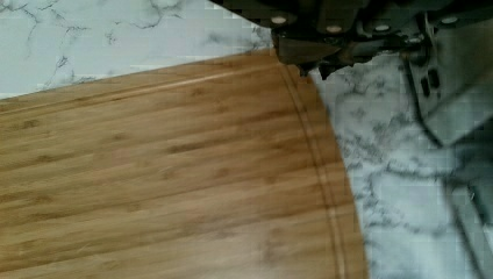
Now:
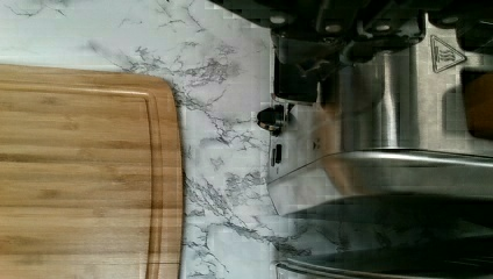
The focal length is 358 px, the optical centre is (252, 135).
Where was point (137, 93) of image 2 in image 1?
[270, 66]
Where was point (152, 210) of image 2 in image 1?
[316, 168]
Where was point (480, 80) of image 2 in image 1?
out of view
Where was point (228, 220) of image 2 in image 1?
[387, 167]
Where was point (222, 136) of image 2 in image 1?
[355, 89]
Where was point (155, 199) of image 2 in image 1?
[315, 158]
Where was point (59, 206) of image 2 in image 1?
[234, 181]
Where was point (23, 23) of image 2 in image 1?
[150, 34]
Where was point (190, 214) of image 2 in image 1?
[347, 169]
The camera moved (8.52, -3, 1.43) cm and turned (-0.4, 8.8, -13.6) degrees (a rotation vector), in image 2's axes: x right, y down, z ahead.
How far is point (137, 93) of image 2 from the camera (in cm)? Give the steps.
Match in image 1: (270, 66)
Lens distortion: small
With the camera's turn undone = (270, 66) rotated by (0.4, -8.8, 13.6) degrees = (231, 63)
Parallax in x = 231 − 137 = 94 px
Pixels from centre = 231 − 252 = -21 px
Depth = (focal length × move right − pixels from centre × move ahead) / parallax = (358 × 8.52 − (-21) × 1.43) / 94 = (3050.16 − (-30.03)) / 94 = 3080.19 / 94 = 32.8 cm
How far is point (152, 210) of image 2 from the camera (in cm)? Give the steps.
Match in image 1: (316, 168)
Lens distortion: small
With the camera's turn undone = (316, 168) rotated by (0.4, -8.8, 13.6) degrees = (252, 173)
Parallax in x = 252 − 152 = 100 px
Pixels from centre = 252 − 252 = 0 px
Depth = (focal length × move right − pixels from centre × move ahead) / parallax = (358 × 8.52 − 0 × 1.43) / 100 = (3050.16 − 0) / 100 = 3050.16 / 100 = 30.5 cm
